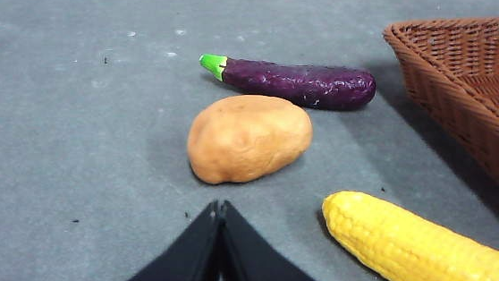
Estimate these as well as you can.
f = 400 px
- sideways alignment to the eggplant at (321, 87) (centimeters; count right as positive): 9.4
- sideways offset of the basket at (448, 57) from fingertips (centimeters; positive means right): 24.0
- tool tip to the potato at (247, 136) (centimeters): 14.3
- gripper advance to level with the eggplant at (321, 87) (centimeters): 25.3
